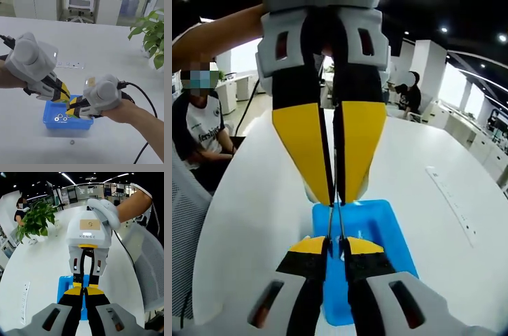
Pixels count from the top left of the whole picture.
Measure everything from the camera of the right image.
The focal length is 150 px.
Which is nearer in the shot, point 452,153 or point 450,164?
point 450,164

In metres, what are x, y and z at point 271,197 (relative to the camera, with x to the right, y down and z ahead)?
(-0.133, 0.056, 0.260)

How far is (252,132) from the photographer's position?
441 millimetres

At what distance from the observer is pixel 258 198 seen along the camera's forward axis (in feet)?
0.83

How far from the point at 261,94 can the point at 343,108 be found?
482.9cm

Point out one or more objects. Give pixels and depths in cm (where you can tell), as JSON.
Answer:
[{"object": "seated person", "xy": [197, 122]}, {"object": "container", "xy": [373, 225], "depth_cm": 24.2}]

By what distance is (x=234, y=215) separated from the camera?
0.684 feet

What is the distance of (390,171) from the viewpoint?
38.1cm

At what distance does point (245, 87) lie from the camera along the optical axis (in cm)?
286.3

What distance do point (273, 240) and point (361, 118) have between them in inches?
8.76

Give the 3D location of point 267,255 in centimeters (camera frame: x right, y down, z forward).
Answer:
(-10.8, 13.0, 17.5)

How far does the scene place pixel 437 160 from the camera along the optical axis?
0.48 m

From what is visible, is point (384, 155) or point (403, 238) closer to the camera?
point (403, 238)

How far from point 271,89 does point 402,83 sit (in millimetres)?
2171

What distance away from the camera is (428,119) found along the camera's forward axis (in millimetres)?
2928

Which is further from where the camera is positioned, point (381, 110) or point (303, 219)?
point (303, 219)

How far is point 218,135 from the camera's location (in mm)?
617

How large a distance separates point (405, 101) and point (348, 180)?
226.1cm
